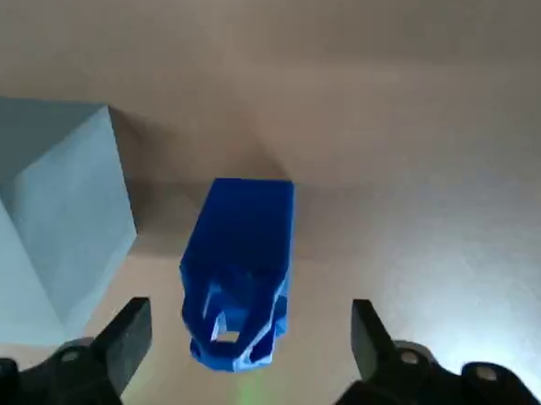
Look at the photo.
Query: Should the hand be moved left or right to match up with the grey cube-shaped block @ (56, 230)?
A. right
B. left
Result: B. left
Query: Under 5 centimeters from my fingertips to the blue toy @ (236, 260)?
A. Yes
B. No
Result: A. Yes
